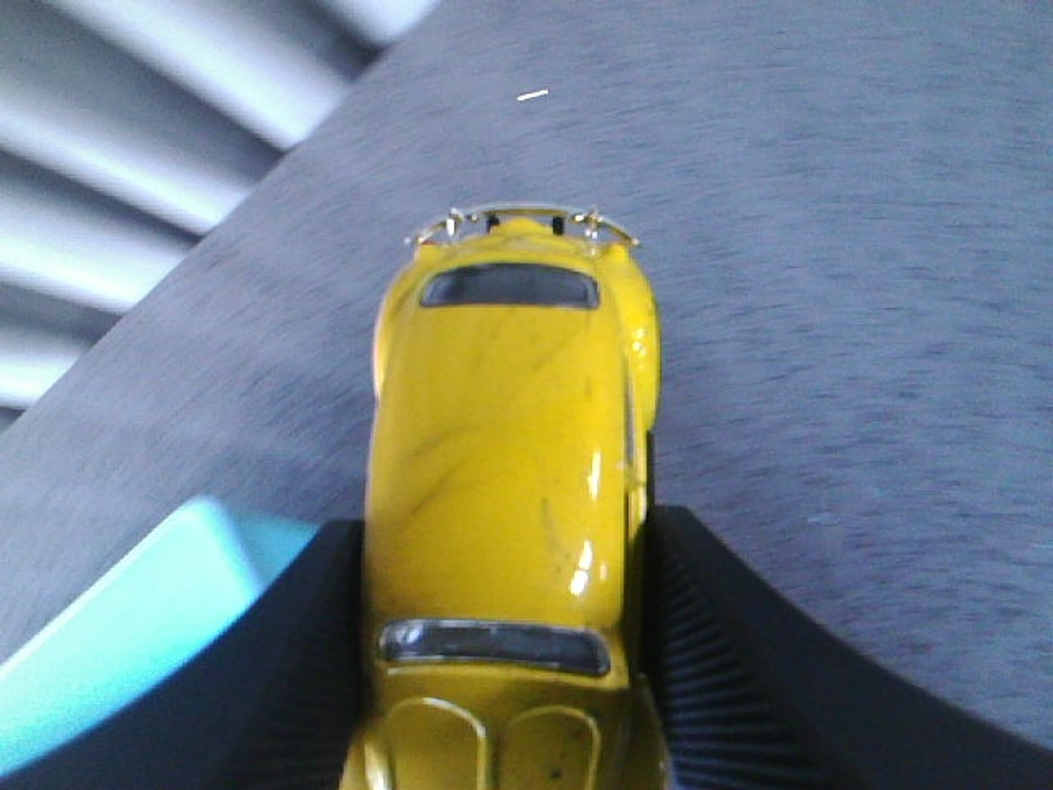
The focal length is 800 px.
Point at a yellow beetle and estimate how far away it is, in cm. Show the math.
Position in the image: (517, 341)
Endpoints: (367, 497), (647, 497)
Size in pixels = 647 - 367 = 280 px
True size ≈ 3.7 cm
Depth = focal length * true size / size in pixels = 800 * 3.7 / 280 = 10.6 cm
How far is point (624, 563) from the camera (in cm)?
10.4
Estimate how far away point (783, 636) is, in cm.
8.1
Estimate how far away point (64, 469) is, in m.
0.472
